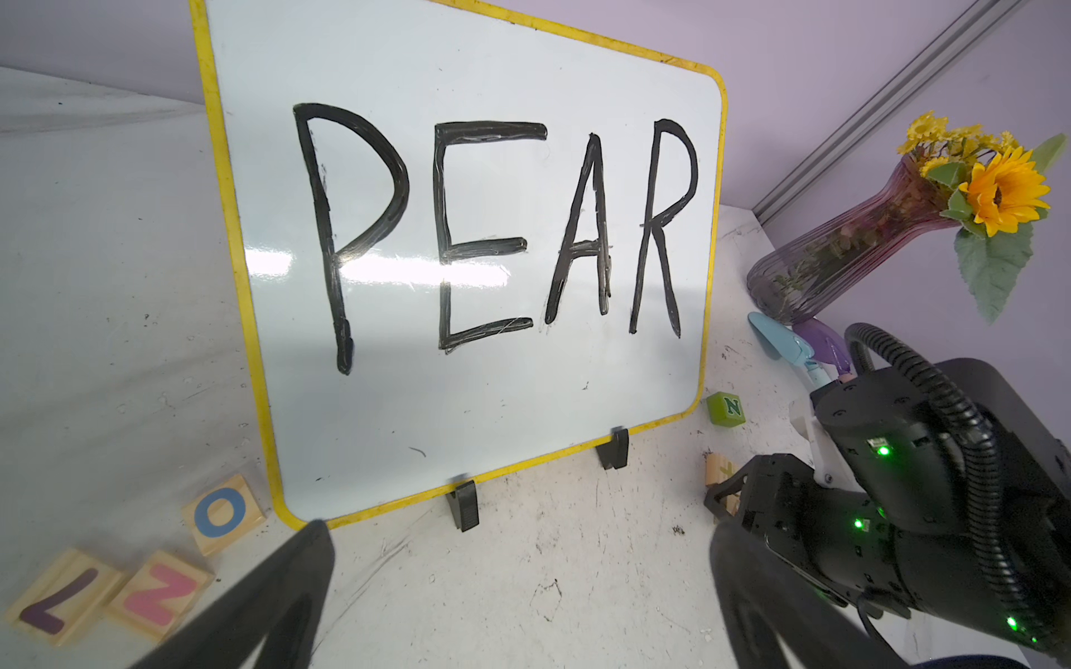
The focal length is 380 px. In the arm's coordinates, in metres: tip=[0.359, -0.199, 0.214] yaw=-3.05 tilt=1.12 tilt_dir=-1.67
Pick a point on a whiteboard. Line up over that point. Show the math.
Whiteboard: at (414, 119)
Spot straight below the gripper: (416, 587)
Gap right in the picture ~ -0.058 m
Gap up in the picture ~ 0.196 m
Picture right, in the arm's axes = (cos(yaw), sin(yaw)) = (cos(-3.05), sin(-3.05)) = (-0.996, -0.091)
Picture up, in the arm's axes = (-sin(yaw), cos(yaw)) = (0.091, -0.996)
Move = gap right * picture right + gap up * picture up = -0.058 * (-0.996, -0.091) + 0.196 * (0.091, -0.996) = (0.076, -0.190) m
New position = tip + move = (0.359, -0.199) + (0.076, -0.190) = (0.435, -0.389) m
Distance to move = sqrt(0.076**2 + (-0.190)**2) = 0.205 m
Lined up to begin with (within 0.02 m)? 0.205 >= 0.02, so no
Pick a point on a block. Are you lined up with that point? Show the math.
Block: at (221, 517)
Spot straight below the gripper: (416, 587)
Gap right in the picture ~ -0.117 m
Gap up in the picture ~ 0.029 m
Picture right, in the arm's axes = (cos(yaw), sin(yaw)) = (cos(-3.05), sin(-3.05)) = (-0.996, -0.091)
Picture up, in the arm's axes = (-sin(yaw), cos(yaw)) = (0.091, -0.996)
Move = gap right * picture right + gap up * picture up = -0.117 * (-0.996, -0.091) + 0.029 * (0.091, -0.996) = (0.119, -0.018) m
New position = tip + move = (0.359, -0.199) + (0.119, -0.018) = (0.478, -0.217) m
Distance to move = sqrt(0.119**2 + (-0.018)**2) = 0.120 m
Lined up (within 0.02 m)? 0.120 >= 0.02, so no
